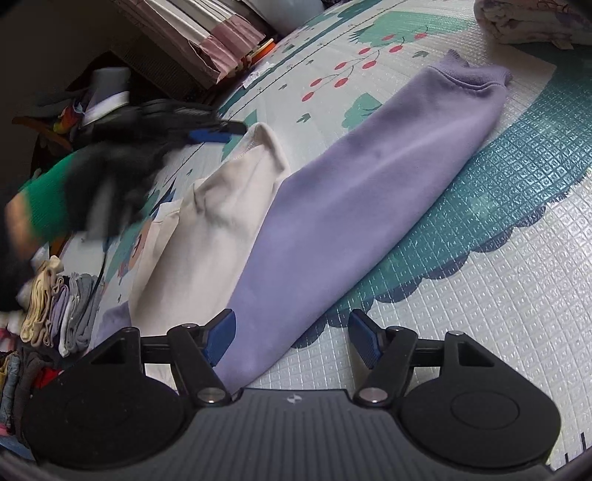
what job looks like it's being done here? it looks like clothes are being folded and stacked.
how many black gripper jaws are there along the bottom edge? there are two.
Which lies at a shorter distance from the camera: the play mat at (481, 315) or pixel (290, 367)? The play mat at (481, 315)
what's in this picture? a purple and cream garment is laid out on a patterned mat, with black gripper jaws in front and stacks of folded clothes off to the side.
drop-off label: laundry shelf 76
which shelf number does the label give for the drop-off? shelf 76
